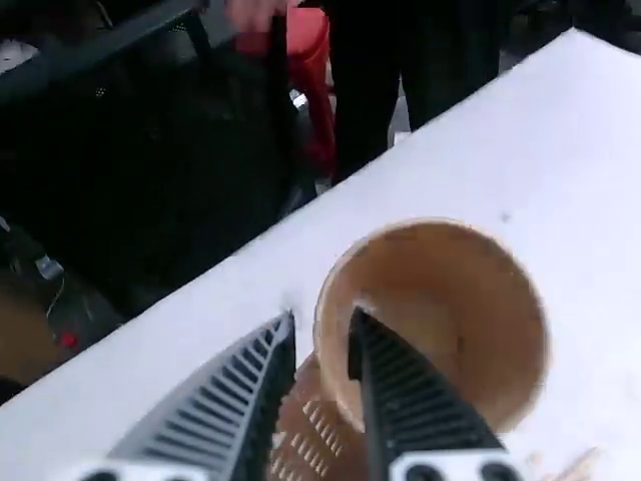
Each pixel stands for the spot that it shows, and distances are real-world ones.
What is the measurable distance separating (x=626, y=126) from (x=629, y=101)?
42 millimetres

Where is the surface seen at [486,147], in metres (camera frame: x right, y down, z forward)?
(0.178, -0.101, 0.488)

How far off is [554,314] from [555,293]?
0.066 feet

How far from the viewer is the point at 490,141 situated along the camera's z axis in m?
0.493

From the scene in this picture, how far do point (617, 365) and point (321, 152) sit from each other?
1030mm

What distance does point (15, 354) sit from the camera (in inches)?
41.98

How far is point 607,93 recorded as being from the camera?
50.5 cm

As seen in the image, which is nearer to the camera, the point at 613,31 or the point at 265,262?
the point at 265,262

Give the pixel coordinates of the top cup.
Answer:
[451, 331]

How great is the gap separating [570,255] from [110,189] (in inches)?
20.12

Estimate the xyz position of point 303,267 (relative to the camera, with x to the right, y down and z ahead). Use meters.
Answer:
(-0.017, 0.025, 0.443)

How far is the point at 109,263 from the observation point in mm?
635

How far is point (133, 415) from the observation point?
1.266 ft

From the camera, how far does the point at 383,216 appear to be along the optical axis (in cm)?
46.0

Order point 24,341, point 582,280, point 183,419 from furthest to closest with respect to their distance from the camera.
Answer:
point 24,341, point 582,280, point 183,419

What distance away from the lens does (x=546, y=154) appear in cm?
46.8

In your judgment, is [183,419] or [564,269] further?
[564,269]

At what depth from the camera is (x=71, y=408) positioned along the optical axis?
0.400 m
